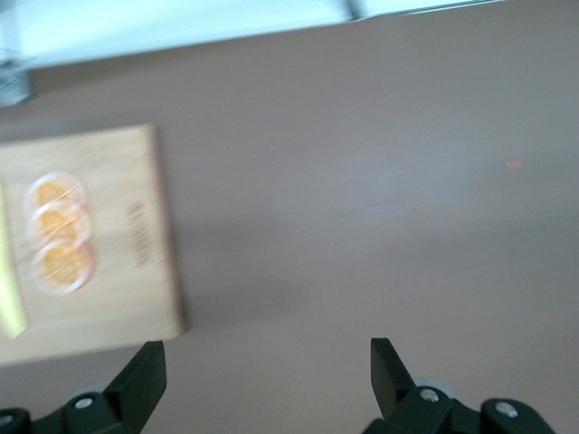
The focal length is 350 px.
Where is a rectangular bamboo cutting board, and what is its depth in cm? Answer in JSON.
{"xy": [128, 298], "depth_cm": 38.7}
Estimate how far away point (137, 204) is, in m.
0.388
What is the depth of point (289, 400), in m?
0.407
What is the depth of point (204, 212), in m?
0.405
